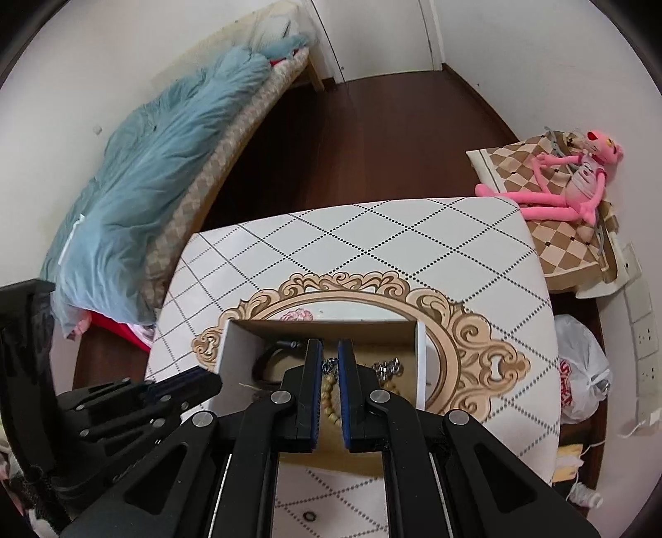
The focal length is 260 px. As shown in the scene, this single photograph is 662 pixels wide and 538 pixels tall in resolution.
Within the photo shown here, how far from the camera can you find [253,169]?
1.339m

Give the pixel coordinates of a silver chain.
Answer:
(329, 364)

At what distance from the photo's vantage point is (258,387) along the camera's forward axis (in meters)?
0.260

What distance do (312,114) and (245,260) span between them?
161.0cm

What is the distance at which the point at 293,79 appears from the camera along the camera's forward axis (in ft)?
3.781

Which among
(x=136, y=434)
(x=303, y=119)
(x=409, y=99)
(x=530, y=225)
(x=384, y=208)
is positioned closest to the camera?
(x=136, y=434)

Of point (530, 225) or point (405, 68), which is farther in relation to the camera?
point (405, 68)

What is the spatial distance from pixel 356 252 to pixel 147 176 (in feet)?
1.765

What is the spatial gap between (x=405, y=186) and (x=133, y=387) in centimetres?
102.2

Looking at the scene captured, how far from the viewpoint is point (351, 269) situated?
0.301 meters

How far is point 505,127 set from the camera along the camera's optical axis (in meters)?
0.852

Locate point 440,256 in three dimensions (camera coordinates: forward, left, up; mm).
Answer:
(272, -127, 29)

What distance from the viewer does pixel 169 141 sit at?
0.531 meters

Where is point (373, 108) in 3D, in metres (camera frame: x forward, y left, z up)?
(1.323, -0.282, 1.090)

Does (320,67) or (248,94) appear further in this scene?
(320,67)

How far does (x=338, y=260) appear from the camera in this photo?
1.029 feet

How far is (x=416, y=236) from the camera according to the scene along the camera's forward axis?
0.294 metres

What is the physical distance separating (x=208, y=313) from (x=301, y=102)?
2.026 metres

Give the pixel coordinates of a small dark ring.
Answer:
[308,515]
